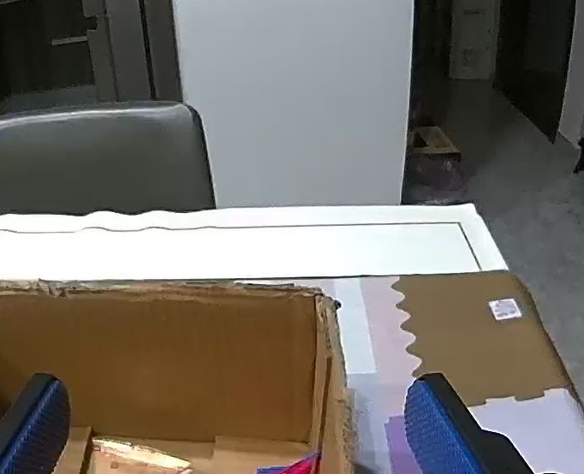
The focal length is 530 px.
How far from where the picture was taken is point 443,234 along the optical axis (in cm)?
57.5

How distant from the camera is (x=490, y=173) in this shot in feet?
7.403

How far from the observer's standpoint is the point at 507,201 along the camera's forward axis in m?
2.050

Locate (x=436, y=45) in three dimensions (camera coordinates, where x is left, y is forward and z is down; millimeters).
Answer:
(-1001, 3340, -1286)

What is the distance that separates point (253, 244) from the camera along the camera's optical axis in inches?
22.21

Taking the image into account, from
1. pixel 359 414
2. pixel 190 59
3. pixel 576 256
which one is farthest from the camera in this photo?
pixel 576 256

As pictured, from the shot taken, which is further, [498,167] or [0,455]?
[498,167]

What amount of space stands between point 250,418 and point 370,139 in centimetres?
116.4

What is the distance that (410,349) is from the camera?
0.431 m

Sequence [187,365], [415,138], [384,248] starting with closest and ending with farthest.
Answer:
[187,365], [384,248], [415,138]

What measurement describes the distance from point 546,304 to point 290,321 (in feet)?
5.016

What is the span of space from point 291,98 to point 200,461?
1.122 meters

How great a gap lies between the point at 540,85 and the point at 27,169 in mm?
2805

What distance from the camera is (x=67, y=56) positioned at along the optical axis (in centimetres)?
304.4

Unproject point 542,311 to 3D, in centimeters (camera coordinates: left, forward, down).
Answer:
(-79.1, 152.0, 23.3)

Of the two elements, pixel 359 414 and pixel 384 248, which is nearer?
pixel 359 414

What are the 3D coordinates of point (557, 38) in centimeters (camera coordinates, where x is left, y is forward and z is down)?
(-141.8, 239.8, -102.5)

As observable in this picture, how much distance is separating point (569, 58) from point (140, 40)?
2.077m

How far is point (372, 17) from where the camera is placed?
3.978ft

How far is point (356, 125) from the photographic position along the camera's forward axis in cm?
137.6

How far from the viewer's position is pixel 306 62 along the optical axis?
1.274 metres

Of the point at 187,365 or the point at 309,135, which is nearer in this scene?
the point at 187,365

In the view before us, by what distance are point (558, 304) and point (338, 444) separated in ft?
5.241
